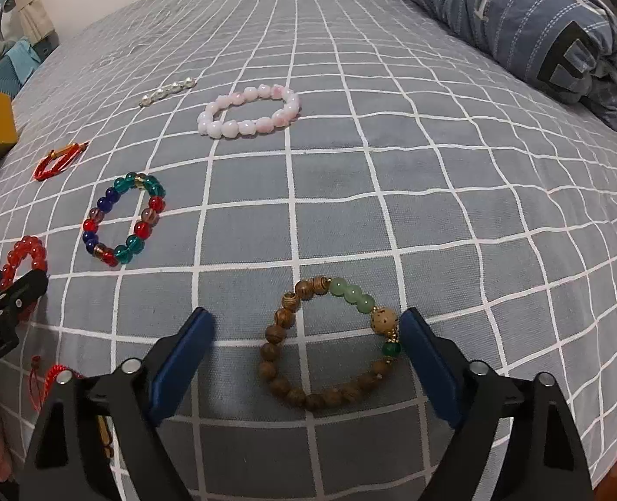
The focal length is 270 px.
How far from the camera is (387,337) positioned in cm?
11.1

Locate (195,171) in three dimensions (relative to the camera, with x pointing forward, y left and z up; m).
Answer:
(0.153, 0.072, 0.049)

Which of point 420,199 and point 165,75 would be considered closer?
point 420,199

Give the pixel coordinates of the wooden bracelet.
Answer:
(328, 345)

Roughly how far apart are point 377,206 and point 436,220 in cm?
3.5

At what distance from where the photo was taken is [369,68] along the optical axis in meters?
0.220

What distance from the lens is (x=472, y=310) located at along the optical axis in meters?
0.114

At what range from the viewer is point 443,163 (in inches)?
6.02

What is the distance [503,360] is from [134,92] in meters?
0.411

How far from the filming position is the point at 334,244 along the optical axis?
0.131 meters

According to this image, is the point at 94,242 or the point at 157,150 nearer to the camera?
the point at 94,242

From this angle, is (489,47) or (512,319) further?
(489,47)

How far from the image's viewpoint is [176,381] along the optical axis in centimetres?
7.2

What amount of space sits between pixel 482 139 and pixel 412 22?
44.7 cm

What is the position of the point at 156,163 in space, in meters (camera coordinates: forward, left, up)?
(0.158, 0.107, 0.060)

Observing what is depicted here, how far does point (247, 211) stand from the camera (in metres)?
0.140

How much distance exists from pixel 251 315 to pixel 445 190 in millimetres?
129

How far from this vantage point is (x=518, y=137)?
163mm
